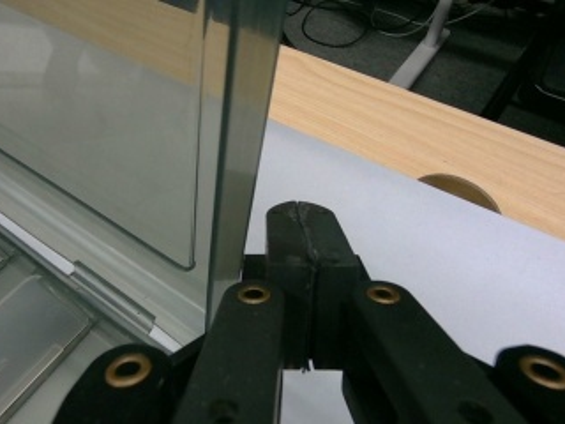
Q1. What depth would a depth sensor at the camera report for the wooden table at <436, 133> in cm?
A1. Approx. 24.3 centimetres.

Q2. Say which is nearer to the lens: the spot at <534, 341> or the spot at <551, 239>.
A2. The spot at <534, 341>.

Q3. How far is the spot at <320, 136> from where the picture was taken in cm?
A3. Approx. 23.6 centimetres.

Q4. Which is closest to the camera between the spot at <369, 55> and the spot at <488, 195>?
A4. The spot at <488, 195>.

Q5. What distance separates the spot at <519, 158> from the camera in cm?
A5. Approx. 23.3 centimetres.

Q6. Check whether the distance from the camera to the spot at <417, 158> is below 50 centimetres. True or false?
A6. True.

